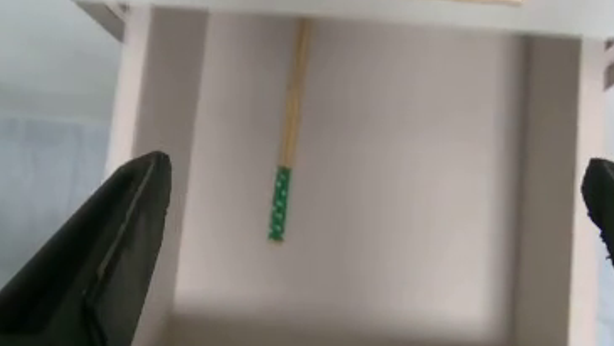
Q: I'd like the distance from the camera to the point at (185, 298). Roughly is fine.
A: Its depth is about 53 cm.
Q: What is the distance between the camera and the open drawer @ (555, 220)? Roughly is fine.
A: Roughly 41 cm from the viewpoint.
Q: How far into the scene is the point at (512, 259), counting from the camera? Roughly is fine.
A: It's roughly 50 cm from the lens.
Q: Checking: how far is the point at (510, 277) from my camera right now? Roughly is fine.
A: 50 cm, roughly.
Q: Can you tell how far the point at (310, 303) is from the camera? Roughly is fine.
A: I'd say 52 cm.
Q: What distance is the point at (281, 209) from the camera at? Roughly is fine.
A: Around 53 cm.
